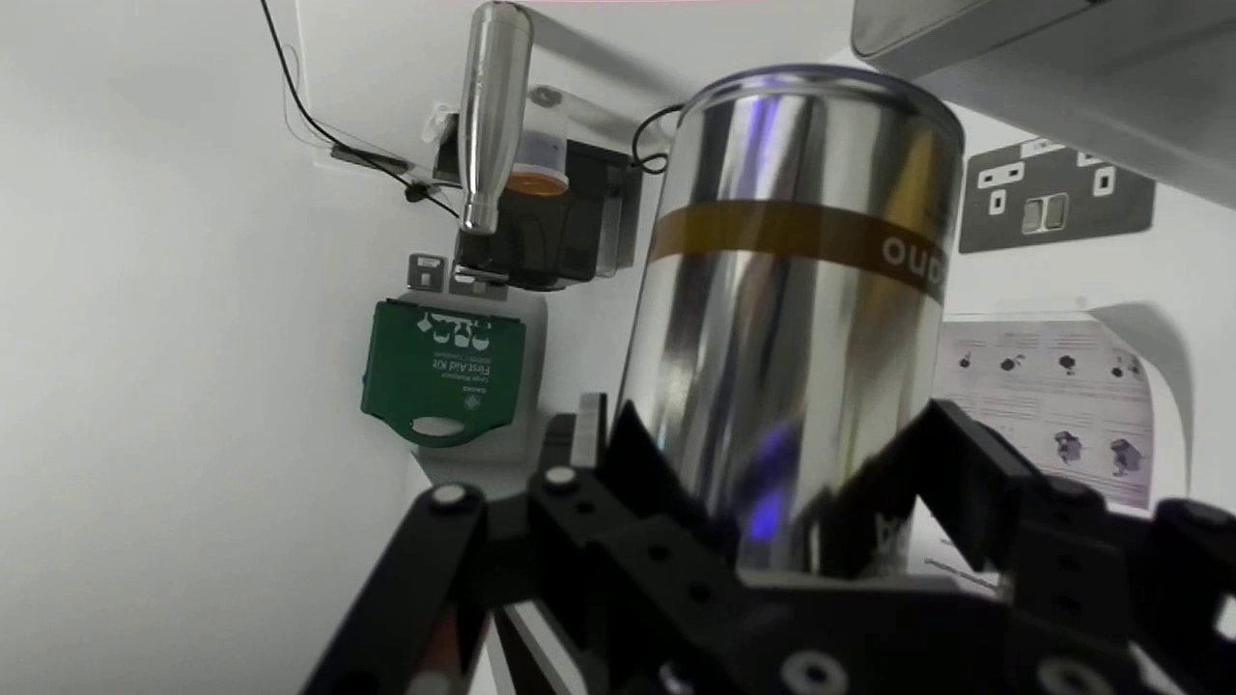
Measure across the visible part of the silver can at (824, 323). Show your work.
True span ≈ 6.5 cm
Opposite edges: (642, 287), (936, 346)
Span in the image = sqrt((936 - 642)^2 + (346 - 287)^2) = 300 px
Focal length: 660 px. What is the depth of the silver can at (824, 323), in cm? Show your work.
Distance = focal length * true span / span in the image = 660 * 6.5 / 300 = 14.3 cm
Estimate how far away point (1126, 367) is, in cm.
44.6
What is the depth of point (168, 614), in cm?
148.9
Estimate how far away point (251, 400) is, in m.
1.515
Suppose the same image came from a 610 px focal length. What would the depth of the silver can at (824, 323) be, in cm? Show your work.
Distance = focal length * true span / span in the image = 610 * 6.5 / 300 = 13.2 cm
